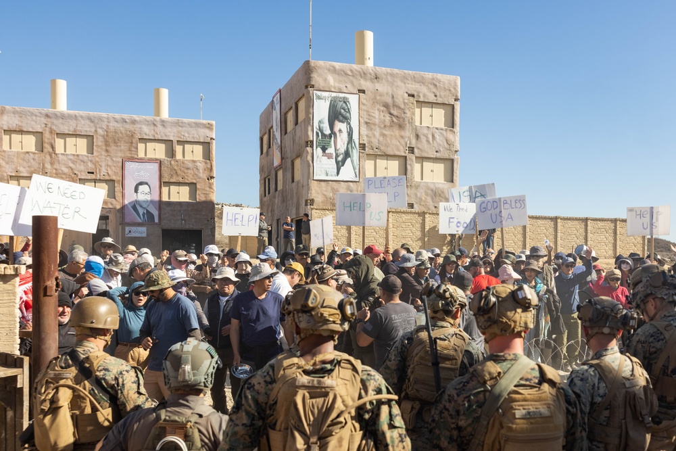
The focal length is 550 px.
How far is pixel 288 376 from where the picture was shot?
2.68m

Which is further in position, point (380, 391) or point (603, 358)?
point (603, 358)

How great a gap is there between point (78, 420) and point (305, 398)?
1816 millimetres

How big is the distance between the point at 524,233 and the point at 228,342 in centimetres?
2467

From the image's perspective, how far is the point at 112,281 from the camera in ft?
29.0

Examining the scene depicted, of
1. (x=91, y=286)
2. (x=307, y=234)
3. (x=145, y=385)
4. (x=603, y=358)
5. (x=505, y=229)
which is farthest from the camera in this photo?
(x=505, y=229)

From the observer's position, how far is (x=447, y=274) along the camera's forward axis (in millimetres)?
11039

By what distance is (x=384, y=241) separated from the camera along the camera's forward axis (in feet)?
84.5

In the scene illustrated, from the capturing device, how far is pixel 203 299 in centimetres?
1023

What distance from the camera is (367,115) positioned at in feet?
86.4

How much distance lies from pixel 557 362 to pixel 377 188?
30.1 feet

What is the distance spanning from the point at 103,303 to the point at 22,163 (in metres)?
28.9

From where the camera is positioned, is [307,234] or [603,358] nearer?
[603,358]

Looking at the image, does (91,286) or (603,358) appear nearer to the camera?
(603,358)

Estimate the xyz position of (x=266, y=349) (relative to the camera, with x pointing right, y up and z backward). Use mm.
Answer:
(-852, -1477, -6625)

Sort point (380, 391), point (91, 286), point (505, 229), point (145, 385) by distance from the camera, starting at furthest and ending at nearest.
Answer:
point (505, 229), point (91, 286), point (145, 385), point (380, 391)

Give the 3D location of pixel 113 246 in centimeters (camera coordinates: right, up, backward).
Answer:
(-466, -44, -1155)

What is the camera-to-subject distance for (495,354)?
10.3 feet

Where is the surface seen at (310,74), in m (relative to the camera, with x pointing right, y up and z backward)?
(-1.24, 6.83, -25.14)

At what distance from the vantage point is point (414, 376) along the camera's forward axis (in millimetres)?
4027

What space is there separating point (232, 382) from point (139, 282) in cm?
168

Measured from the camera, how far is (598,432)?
3637 millimetres

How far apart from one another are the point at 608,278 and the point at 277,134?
74.0 ft
